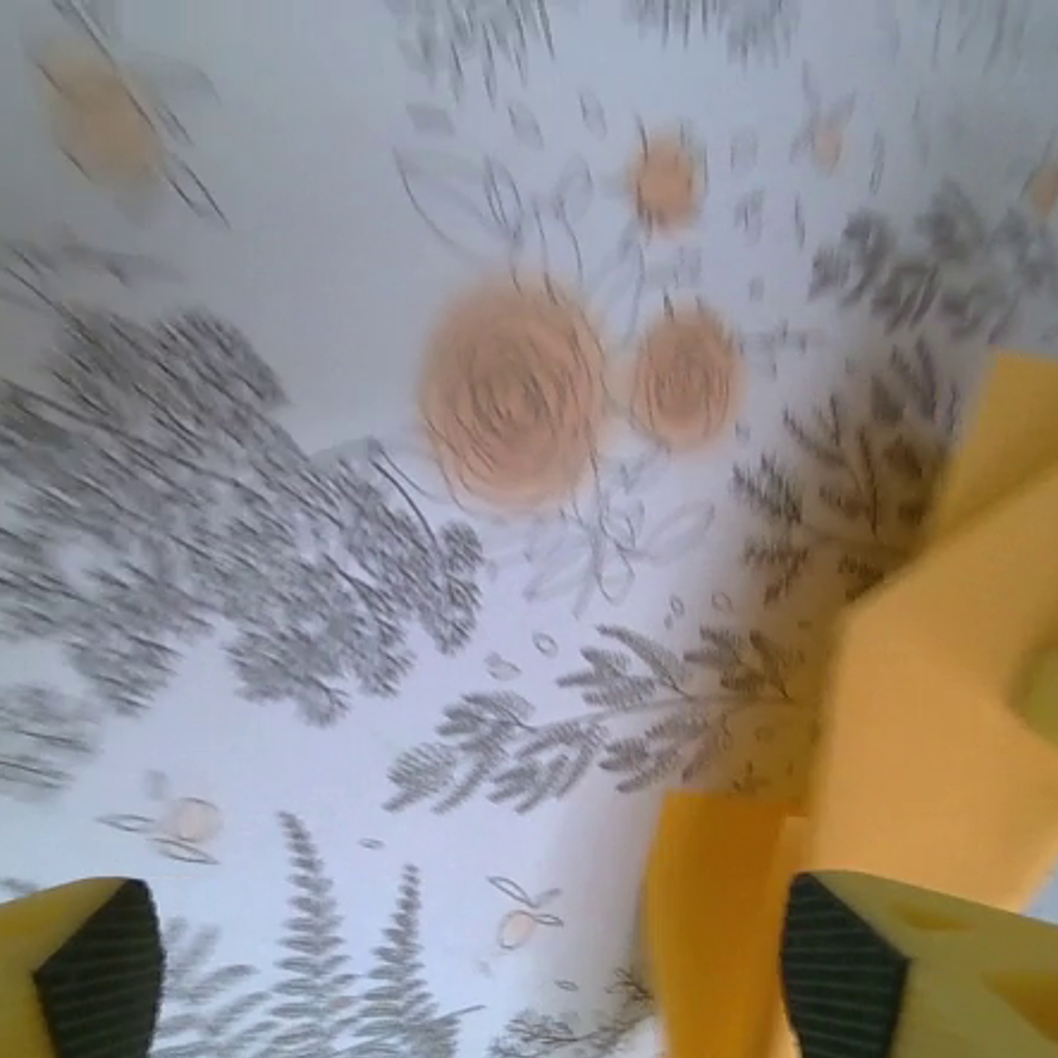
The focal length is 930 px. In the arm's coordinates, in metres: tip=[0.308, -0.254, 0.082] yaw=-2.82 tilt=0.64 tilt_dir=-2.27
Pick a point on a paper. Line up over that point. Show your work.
Paper: at (1018, 669)
Where the gripper would land: (241, 744)
Offset right in the image: about 0.129 m
Offset up in the image: about 0.004 m
Image right, in the arm's axes = (cos(yaw), sin(yaw)) = (cos(-2.82), sin(-2.82)) = (-0.949, -0.316)
Image up, in the arm's axes = (-sin(yaw), cos(yaw)) = (0.316, -0.949)
Move = offset right * image right + offset up * image up = 0.129 * (-0.949, -0.316) + 0.004 * (0.316, -0.949) = (-0.121, -0.045) m
Goal = tip + move = (0.308, -0.254) + (-0.121, -0.045) = (0.187, -0.299) m
Length of the move = sqrt((-0.121)^2 + (-0.045)^2) = 0.129 m
Lined up before moving (within 0.02 m)? 0.129 >= 0.02, so no
